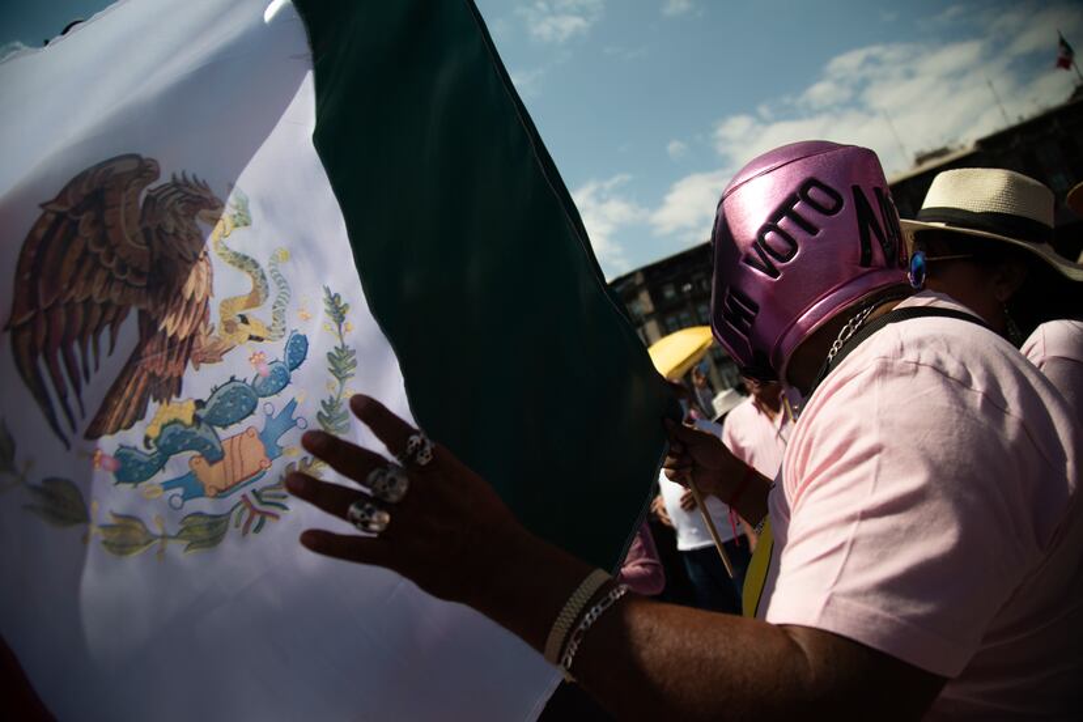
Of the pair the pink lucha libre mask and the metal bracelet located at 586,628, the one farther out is the pink lucha libre mask.
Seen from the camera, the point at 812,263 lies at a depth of 90 centimetres.
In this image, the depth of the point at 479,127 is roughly 112 centimetres.
